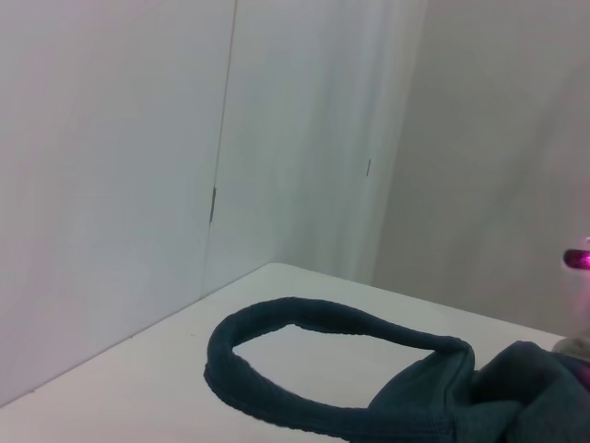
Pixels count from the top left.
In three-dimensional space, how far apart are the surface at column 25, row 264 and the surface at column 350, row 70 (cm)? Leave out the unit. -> 80.1
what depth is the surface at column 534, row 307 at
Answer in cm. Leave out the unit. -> 169.0
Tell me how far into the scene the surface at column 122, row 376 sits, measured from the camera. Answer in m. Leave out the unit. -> 0.521
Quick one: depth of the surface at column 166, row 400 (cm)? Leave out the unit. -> 49.5
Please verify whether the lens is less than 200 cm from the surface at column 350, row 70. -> yes
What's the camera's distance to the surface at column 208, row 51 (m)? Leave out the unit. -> 0.611
